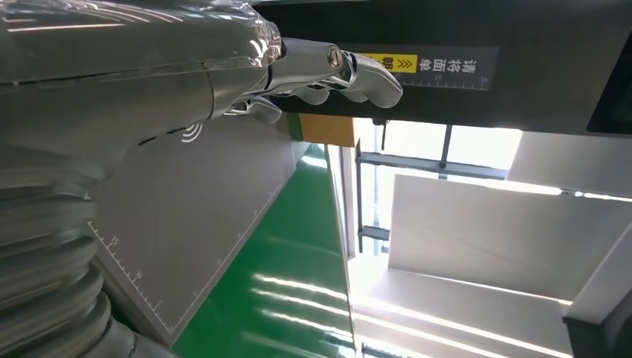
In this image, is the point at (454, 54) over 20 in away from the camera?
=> No
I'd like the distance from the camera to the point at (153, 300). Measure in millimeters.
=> 304
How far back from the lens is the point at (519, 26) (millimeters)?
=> 294
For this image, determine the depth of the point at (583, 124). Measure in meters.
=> 0.321
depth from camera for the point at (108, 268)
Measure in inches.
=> 10.0
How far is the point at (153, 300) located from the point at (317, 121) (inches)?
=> 14.6
